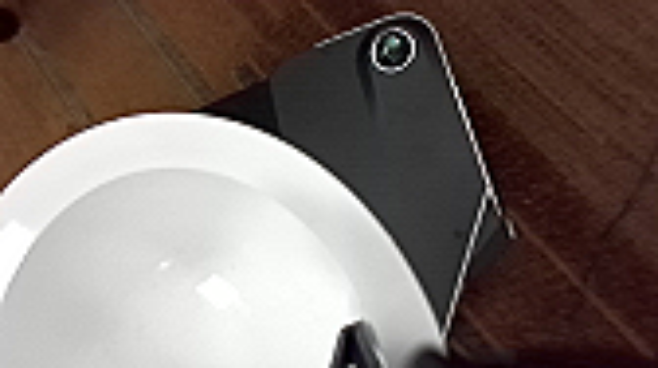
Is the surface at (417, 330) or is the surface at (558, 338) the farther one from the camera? surface at (558, 338)
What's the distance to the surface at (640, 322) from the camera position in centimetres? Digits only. 54.1
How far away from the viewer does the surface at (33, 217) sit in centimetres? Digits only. 15.6
